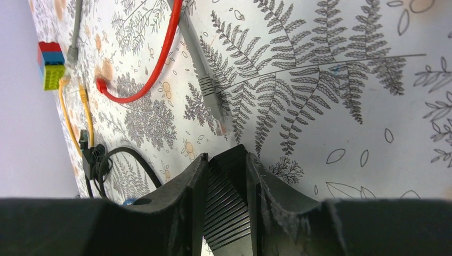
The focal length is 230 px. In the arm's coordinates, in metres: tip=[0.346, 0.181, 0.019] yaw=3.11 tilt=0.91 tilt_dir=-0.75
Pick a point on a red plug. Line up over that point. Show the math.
Red plug: at (101, 85)
Going straight down, the gripper lands at: (230, 157)
Offset right in the picture ~ -0.235 m
Offset up in the picture ~ 0.026 m
Picture right, in the arm's axes = (cos(yaw), sin(yaw)) = (cos(3.11), sin(3.11)) = (-1.000, 0.032)
Picture up, in the arm's axes = (-sin(yaw), cos(yaw)) = (-0.032, -1.000)
Move = offset right * picture right + offset up * picture up = -0.235 * (-1.000, 0.032) + 0.026 * (-0.032, -1.000) = (0.234, -0.034) m
Goal = tip + move = (0.346, 0.181) + (0.234, -0.034) = (0.580, 0.147) m
Distance to move = sqrt(0.234**2 + (-0.034)**2) = 0.236 m
Lined up before the move (within 0.02 m)? 0.236 >= 0.02, so no
